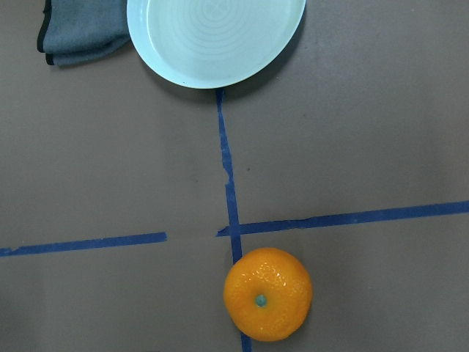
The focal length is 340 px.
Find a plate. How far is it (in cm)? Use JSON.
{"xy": [199, 43], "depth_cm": 35.3}
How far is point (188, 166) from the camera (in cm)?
34.8
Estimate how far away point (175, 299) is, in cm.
34.0
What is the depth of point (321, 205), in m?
0.315
